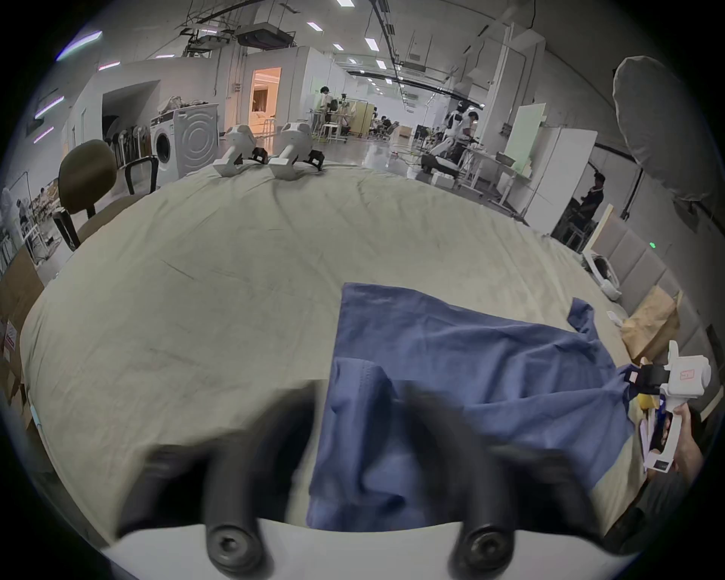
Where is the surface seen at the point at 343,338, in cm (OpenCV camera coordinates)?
(-1.9, 4.8, 21.3)

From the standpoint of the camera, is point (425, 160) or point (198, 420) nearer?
point (198, 420)

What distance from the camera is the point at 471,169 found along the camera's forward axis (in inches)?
137.35

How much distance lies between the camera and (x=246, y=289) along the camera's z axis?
23.6 cm

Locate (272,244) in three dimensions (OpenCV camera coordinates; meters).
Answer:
(-0.137, -0.071, 0.307)

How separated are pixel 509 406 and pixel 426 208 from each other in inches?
21.01

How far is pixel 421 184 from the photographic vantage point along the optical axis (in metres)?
0.757

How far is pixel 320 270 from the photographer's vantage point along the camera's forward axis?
0.932 ft

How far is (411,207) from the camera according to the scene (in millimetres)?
525

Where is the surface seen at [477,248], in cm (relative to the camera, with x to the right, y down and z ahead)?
(26.2, -9.7, 43.9)

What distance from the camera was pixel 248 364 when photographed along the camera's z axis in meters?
0.175

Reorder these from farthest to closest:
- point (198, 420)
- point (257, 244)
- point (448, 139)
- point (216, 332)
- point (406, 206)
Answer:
point (448, 139) > point (406, 206) > point (257, 244) > point (216, 332) > point (198, 420)

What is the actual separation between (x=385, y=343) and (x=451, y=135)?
159.30 inches

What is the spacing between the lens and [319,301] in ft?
0.800

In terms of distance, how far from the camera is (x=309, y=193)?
1.580 feet

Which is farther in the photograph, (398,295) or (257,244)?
(257,244)

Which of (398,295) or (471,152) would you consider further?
(471,152)

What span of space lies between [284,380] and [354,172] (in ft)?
2.401

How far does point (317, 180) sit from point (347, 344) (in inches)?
21.03

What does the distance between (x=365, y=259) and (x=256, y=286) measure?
16.0 centimetres

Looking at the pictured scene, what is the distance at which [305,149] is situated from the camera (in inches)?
23.07

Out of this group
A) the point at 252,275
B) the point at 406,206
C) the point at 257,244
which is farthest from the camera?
the point at 406,206

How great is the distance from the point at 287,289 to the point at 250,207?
264mm
